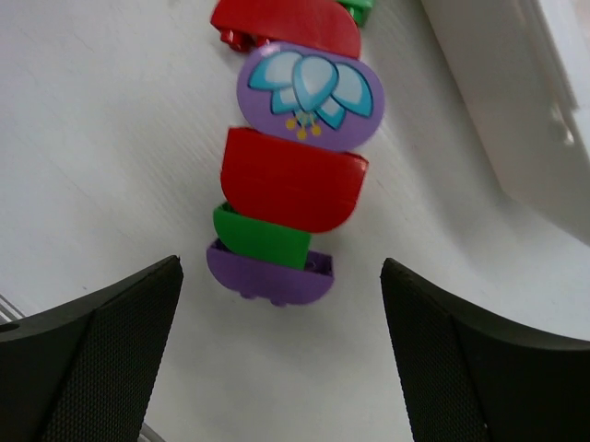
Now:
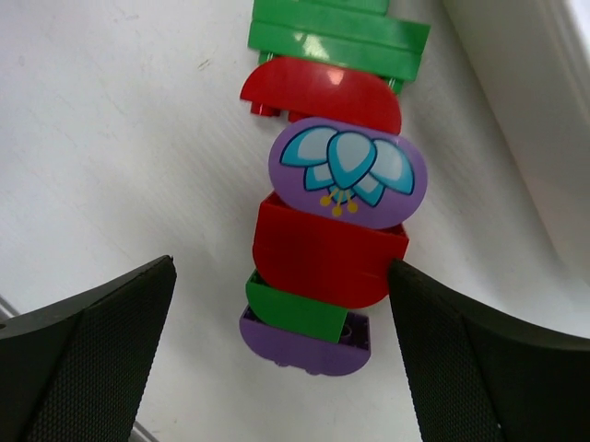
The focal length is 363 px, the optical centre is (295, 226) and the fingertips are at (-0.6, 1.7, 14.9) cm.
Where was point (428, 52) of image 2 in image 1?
out of view
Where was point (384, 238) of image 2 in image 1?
[347, 160]
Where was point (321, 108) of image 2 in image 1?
[287, 32]
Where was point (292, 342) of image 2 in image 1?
[259, 271]
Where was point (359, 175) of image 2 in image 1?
[322, 98]
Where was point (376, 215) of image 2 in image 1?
[338, 137]
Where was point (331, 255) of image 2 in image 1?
[297, 179]
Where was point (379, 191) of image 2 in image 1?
[341, 114]
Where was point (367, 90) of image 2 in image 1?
[330, 16]
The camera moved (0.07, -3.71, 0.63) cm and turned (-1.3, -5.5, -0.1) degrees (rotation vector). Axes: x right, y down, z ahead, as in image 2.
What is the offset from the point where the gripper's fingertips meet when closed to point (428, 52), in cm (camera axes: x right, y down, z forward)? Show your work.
Match in image 1: out of view, so can't triangulate
Estimated depth ≈ 15.3 cm
Right of the camera = (x − centre x) × depth / focal length = (428 − 295) × 15.3 / 363 = 5.6 cm
Down from the camera = (y − centre y) × depth / focal length = (52 − 226) × 15.3 / 363 = -7.3 cm
From the fingertips = (right, down, depth) − fingertips = (5.6, -7.3, 15.3) − (-0.6, 1.7, 14.9) = (6.2, -9.0, 0.4) cm
Between the fingers? no
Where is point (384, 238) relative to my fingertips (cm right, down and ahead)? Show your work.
Match in image 1: (347, 160)
Lens distortion: small
Corrected for the turn = (347, 160) rotated by (1.3, 5.5, 0.1) degrees = (384, 150)
Shift in y = 150 − 238 = -88 px
Pixels from centre = 150 − 226 = -76 px
Depth = (focal length × move down − pixels from centre × move ahead) / shift = (363 × (-3.71) − (-76) × 0.63) / (-88) = (-1346.73 − (-47.88)) / (-88) = -1298.85 / (-88) = 14.8 cm
Right of the camera = (x − centre x) × depth / focal length = (384 − 295) × 14.8 / 363 = 3.6 cm
Down from the camera = (y − centre y) × depth / focal length = (238 − 226) × 14.8 / 363 = 0.5 cm
From the fingertips = (right, down, depth) − fingertips = (3.6, 0.5, 14.8) − (-0.6, 1.7, 14.9) = (4.2, -1.2, -0.1) cm
Between the fingers? maybe
